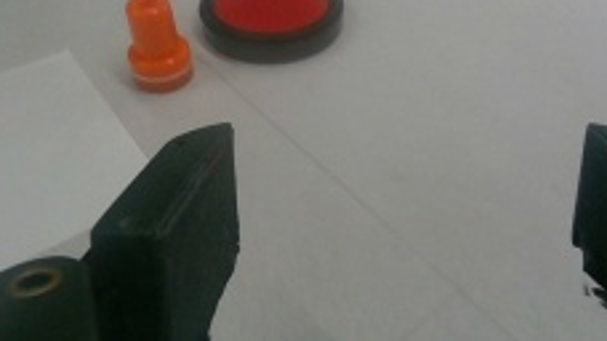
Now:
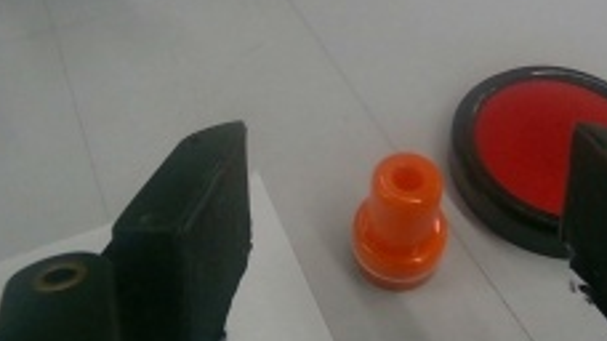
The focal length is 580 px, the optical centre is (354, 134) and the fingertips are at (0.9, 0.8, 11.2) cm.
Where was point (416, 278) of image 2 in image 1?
[175, 76]
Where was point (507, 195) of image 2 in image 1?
[235, 30]
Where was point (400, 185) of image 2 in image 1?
[141, 6]
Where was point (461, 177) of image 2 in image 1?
[206, 28]
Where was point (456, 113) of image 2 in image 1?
out of view
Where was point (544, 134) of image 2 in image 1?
out of view
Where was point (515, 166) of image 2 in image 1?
[240, 16]
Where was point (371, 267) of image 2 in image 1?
[141, 75]
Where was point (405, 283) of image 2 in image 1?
[166, 83]
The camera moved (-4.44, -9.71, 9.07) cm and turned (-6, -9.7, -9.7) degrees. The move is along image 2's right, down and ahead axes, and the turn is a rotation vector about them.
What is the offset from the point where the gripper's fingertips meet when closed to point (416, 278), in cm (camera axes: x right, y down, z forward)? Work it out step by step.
Match in image 1: (175, 76)
Lens distortion: small
With the camera's turn undone = (175, 76) rotated by (6, 9.7, 9.7) degrees = (293, -4)
Shift in y = -4 − 278 = -282 px
Pixels from centre = -4 − 134 = -138 px
Depth = (focal length × move down − pixels from centre × move ahead) / shift = (580 × (-9.71) − (-138) × 9.07) / (-282) = (-5631.8 − (-1251.66)) / (-282) = -4380.14 / (-282) = 15.5 cm
Right of the camera = (x − centre x) × depth / focal length = (416 − 354) × 15.5 / 580 = 1.7 cm
Down from the camera = (y − centre y) × depth / focal length = (278 − 134) × 15.5 / 580 = 3.8 cm
Offset = (right, down, depth) − fingertips = (1.7, 3.8, 15.5) − (0.9, 0.8, 11.2) = (0.8, 3.0, 4.3) cm
If I closed now, would that point be between the fingertips? no
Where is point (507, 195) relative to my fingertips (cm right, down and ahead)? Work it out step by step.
Match in image 1: (235, 30)
Lens distortion: small
With the camera's turn undone = (235, 30) rotated by (6, 9.7, 9.7) degrees = (357, -42)
Shift in y = -42 − 195 = -237 px
Pixels from centre = -42 − 134 = -176 px
Depth = (focal length × move down − pixels from centre × move ahead) / shift = (580 × (-9.71) − (-176) × 9.07) / (-237) = (-5631.8 − (-1596.32)) / (-237) = -4035.48 / (-237) = 17.0 cm
Right of the camera = (x − centre x) × depth / focal length = (507 − 354) × 17.0 / 580 = 4.5 cm
Down from the camera = (y − centre y) × depth / focal length = (195 − 134) × 17.0 / 580 = 1.8 cm
Offset = (right, down, depth) − fingertips = (4.5, 1.8, 17.0) − (0.9, 0.8, 11.2) = (3.6, 1.0, 5.8) cm
If I closed now, would that point be between the fingertips? no
